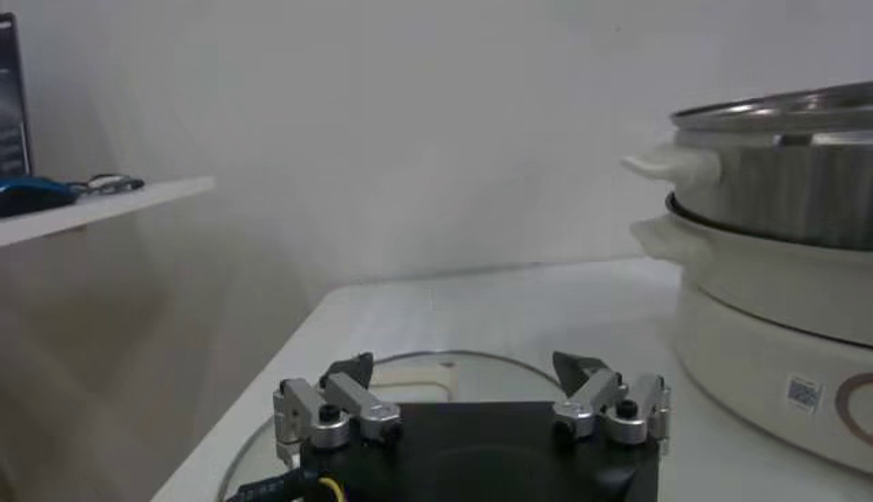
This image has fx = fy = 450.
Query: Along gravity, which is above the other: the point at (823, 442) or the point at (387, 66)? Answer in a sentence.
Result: The point at (387, 66) is higher.
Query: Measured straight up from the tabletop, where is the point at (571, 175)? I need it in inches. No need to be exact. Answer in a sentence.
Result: It's 5 inches up.
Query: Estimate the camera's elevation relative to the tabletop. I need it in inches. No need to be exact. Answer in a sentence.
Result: It's 10 inches up.
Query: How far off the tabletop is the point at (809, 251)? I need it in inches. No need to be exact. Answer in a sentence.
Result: It's 6 inches up.
